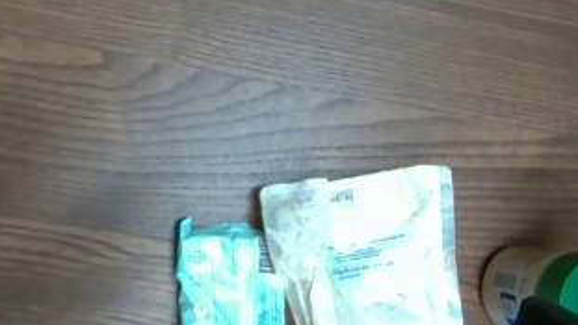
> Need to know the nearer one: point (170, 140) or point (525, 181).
point (170, 140)
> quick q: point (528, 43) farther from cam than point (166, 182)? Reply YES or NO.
YES
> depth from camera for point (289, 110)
around 44.9 centimeters
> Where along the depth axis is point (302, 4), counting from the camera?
around 45.7 centimeters
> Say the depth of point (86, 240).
around 40.3 centimeters
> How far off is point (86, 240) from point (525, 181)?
around 33.7 centimeters
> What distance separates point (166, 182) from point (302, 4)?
around 16.9 centimeters
